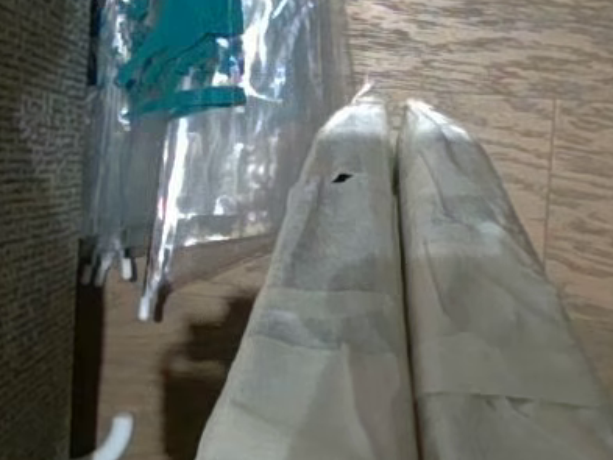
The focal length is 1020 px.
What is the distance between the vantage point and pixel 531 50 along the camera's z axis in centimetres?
59.3

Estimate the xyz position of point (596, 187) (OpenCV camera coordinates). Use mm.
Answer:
(171, -25, 600)

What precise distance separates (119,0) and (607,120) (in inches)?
11.45

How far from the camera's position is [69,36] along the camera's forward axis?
43.2 centimetres

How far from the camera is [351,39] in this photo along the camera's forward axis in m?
0.594

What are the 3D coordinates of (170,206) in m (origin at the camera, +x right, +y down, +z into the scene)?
(-0.069, -0.012, 0.515)

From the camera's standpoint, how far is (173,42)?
498 mm

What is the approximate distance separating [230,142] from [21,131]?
154 millimetres

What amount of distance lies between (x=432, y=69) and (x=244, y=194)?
0.152m

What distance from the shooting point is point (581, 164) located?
1.964 ft

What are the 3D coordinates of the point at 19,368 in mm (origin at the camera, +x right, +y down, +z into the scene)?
(-111, 53, 390)

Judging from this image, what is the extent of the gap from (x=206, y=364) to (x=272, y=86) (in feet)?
0.581

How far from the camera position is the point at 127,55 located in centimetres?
50.6

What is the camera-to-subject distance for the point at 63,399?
461 mm

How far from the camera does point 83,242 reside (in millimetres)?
541

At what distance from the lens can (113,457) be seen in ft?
1.947
